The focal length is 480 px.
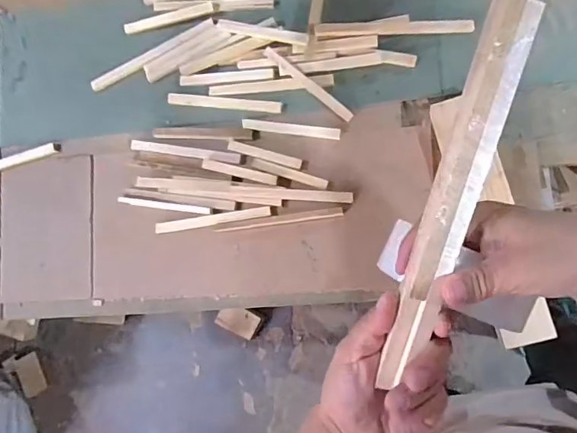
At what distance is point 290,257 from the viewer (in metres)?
0.648

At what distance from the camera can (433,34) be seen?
61.8cm

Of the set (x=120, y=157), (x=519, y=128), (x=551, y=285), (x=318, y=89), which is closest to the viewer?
(x=551, y=285)

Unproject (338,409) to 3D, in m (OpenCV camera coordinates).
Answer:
(0.038, 0.146, 0.353)

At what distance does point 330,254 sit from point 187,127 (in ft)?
0.895

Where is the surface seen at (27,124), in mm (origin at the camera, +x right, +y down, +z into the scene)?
(-391, -137, 765)

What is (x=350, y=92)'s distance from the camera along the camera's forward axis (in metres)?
0.642

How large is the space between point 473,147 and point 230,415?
1.362 meters

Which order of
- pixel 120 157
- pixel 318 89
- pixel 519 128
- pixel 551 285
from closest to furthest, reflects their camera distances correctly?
pixel 551 285 → pixel 519 128 → pixel 318 89 → pixel 120 157

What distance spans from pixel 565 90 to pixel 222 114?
0.453 metres

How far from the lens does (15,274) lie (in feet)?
2.437

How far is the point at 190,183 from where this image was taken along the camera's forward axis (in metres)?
0.680

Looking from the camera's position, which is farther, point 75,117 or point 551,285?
point 75,117

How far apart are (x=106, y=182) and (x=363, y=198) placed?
0.370 meters

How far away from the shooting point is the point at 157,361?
5.152ft

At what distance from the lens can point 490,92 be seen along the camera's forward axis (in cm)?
29.7

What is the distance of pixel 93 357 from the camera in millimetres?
1617

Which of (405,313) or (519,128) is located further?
(519,128)

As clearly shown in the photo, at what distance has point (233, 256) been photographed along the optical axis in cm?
66.7

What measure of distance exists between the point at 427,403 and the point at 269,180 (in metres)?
0.393

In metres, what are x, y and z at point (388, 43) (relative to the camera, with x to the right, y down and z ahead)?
(0.135, -0.231, 0.634)

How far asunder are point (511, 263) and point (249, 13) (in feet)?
1.758

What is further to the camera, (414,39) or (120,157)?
(120,157)
